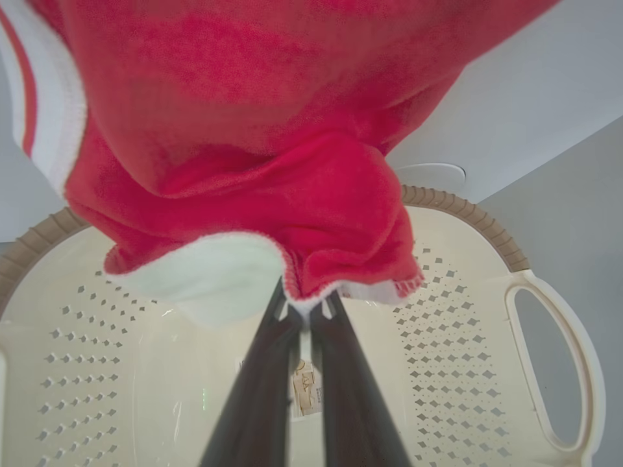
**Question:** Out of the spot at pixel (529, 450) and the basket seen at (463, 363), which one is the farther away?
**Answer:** basket seen at (463, 363)

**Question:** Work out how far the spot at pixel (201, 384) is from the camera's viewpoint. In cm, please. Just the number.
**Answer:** 26.1

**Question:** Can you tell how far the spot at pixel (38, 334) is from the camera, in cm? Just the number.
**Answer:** 16.4

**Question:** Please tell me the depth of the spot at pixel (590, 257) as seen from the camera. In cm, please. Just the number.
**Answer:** 45.0

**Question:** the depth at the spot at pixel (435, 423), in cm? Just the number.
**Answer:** 24.3

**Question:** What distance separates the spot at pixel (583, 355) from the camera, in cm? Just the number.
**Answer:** 15.5

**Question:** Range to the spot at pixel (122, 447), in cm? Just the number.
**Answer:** 22.4

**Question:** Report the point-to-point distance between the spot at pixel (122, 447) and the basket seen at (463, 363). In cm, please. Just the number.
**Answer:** 25.2

